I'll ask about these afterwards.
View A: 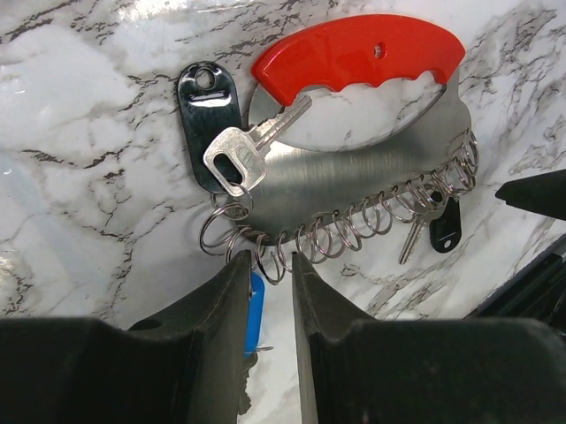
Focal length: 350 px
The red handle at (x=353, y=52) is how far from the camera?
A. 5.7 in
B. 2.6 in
A
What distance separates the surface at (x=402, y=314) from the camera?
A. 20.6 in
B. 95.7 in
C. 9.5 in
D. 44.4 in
C
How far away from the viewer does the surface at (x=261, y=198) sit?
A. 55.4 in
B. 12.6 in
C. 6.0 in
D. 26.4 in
C
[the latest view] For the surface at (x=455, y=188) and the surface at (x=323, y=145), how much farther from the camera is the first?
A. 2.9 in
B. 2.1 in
B
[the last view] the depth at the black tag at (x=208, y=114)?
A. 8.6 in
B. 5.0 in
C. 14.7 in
B
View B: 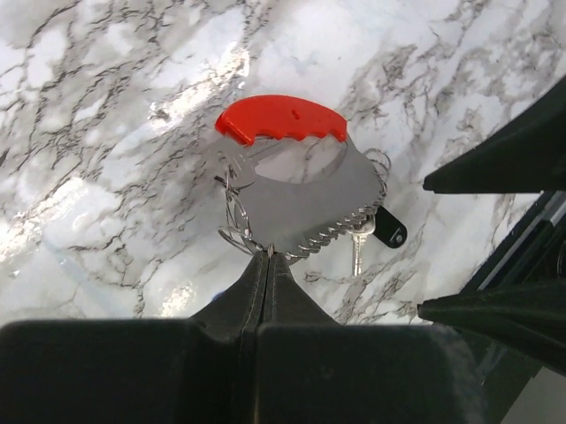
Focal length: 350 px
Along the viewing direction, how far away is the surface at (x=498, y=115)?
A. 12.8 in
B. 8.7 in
A
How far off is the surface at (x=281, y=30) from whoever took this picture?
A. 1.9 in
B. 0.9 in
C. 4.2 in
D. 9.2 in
D
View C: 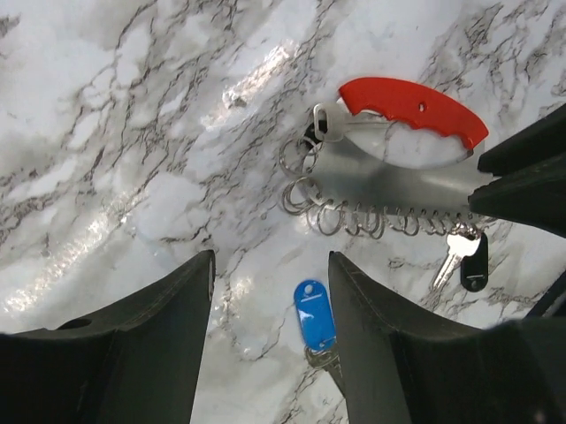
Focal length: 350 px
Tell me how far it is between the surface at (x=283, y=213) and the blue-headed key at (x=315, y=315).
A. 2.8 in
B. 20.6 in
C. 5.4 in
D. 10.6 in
A
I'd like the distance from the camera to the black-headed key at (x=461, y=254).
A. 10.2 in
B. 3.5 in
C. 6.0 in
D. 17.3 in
A
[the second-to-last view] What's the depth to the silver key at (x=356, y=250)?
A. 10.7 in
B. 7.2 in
A
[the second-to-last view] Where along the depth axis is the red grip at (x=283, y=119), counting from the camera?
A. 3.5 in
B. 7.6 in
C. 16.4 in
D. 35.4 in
B
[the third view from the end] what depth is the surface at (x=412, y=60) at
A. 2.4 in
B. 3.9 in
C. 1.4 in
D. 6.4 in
D
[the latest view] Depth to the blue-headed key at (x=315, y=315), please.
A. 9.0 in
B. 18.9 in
A
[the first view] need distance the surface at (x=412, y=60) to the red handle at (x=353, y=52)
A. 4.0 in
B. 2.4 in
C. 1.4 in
C
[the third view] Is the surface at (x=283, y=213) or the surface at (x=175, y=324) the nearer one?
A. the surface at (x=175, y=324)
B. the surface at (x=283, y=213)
A
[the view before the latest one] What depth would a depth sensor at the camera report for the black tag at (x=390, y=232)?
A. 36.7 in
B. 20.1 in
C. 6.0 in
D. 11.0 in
D
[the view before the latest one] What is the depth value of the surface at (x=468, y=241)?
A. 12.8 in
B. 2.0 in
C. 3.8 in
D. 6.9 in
A
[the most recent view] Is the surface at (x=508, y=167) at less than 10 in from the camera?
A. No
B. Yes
B
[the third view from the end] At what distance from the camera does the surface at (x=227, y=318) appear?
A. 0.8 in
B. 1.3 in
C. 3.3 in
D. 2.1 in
C
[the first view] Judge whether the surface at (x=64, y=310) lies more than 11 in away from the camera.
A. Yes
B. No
B
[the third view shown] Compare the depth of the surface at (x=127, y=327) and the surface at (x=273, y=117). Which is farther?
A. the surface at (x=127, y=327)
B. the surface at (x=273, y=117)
B
